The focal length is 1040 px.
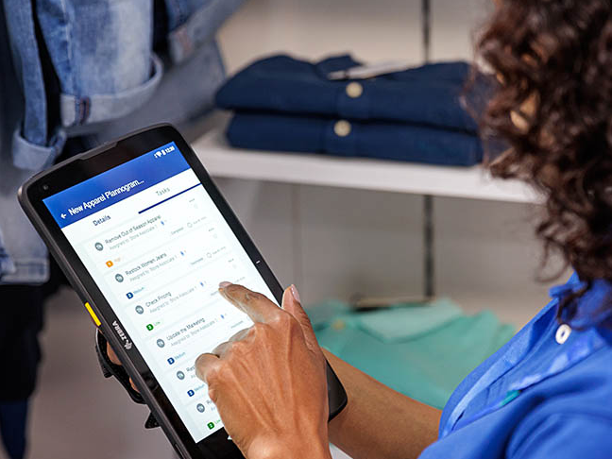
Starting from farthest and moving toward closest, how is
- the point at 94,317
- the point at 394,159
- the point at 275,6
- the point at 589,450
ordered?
the point at 275,6 → the point at 394,159 → the point at 94,317 → the point at 589,450

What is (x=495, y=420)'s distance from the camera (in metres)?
0.60

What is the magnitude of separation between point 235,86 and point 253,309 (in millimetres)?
547

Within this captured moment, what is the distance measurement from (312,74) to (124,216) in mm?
514

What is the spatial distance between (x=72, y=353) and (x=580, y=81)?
135cm

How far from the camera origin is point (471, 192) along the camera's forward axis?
119 cm

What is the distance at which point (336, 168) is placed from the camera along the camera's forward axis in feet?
4.07

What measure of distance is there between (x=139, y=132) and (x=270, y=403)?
0.92ft

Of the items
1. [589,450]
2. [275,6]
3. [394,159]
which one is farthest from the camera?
[275,6]

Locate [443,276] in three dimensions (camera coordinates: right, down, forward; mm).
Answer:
(204, 70, 1536)

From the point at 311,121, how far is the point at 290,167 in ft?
0.20

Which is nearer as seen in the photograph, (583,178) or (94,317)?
(583,178)

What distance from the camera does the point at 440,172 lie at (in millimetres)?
1207

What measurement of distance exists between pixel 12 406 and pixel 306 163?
0.52 metres

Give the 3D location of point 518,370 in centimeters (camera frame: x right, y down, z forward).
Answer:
(14, 9, 67)

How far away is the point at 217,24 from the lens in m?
1.34

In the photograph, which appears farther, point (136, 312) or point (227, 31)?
point (227, 31)

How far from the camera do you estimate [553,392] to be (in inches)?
22.5

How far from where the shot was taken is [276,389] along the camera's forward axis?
29.1 inches

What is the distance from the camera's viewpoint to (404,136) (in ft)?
4.00

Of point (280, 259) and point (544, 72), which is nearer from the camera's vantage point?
point (544, 72)

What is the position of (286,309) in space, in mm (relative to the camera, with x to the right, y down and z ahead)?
(-14, 62, 813)

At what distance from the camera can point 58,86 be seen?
1138 mm
